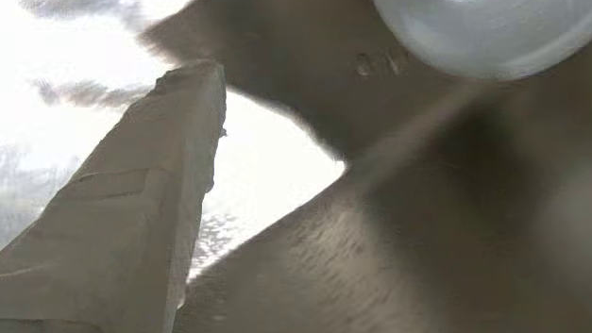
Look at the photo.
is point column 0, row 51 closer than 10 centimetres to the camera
No.

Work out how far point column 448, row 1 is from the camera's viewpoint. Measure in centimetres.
24.0 centimetres.

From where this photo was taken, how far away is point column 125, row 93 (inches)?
9.0 inches.

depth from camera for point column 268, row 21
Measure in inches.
9.1 inches.

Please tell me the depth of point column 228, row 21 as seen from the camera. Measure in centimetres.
22.7 centimetres.

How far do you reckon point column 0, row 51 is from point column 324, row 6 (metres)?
0.112 metres.

